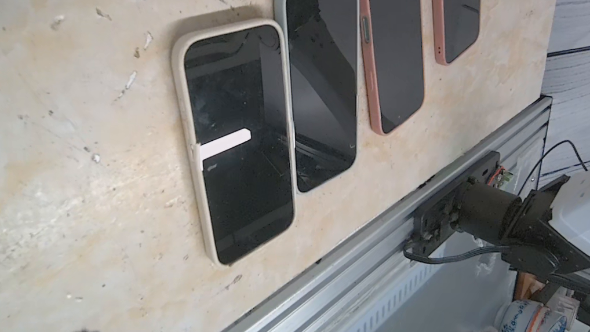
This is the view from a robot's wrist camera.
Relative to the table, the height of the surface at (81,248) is 0.0 in.
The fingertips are 5.7 in off the table.
